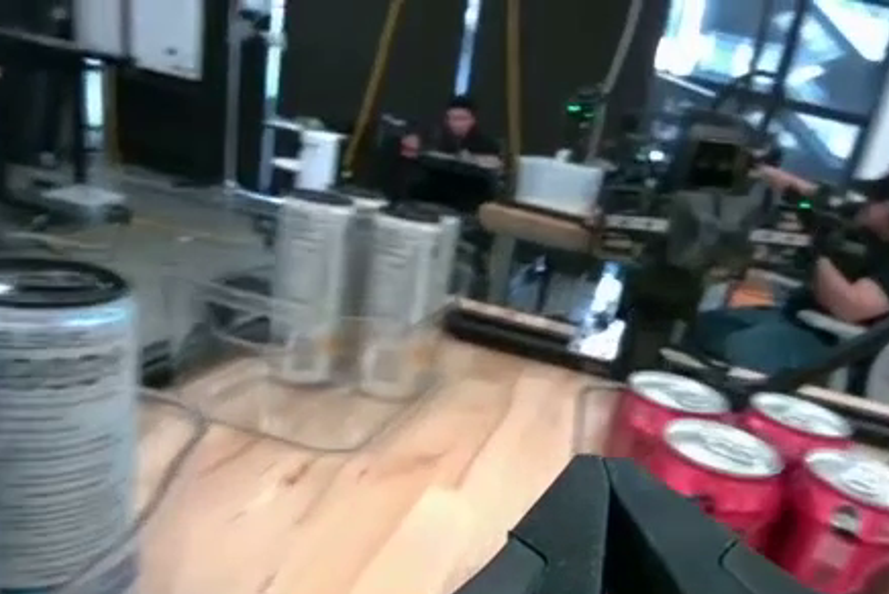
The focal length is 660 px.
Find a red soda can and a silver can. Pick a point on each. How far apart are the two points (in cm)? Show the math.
Red soda can: pixel (788, 419), depth ≈ 33.0 cm
Silver can: pixel (43, 309), depth ≈ 20.7 cm
Gap in the image plane ≈ 28.4 cm
Depth gap = 33.0 − 20.7 = 12.3 cm
Straight-line distance = √(gap in the image plane² + depth gap²) = √(28.4² + 12.3²) = 30.9 cm
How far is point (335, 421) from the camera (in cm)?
44.7
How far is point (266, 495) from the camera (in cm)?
36.1
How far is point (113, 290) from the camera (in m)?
0.23
